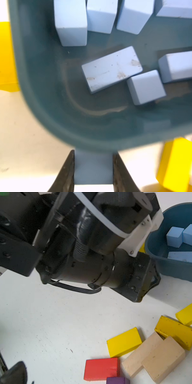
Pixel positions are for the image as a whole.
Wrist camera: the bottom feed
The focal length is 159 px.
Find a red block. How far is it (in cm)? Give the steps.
Location: (100, 368)
Edge pixels: (84, 370), (120, 368)
Span in pixels = √((120 - 84)² + (370 - 368)²) = 36 px
True span ≈ 6.3 cm
Distance = focal length × true span / span in pixels = 159 × 6.3 / 36 = 27.8 cm
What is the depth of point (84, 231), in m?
0.138
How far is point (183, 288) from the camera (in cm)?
31.6
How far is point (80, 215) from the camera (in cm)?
13.6
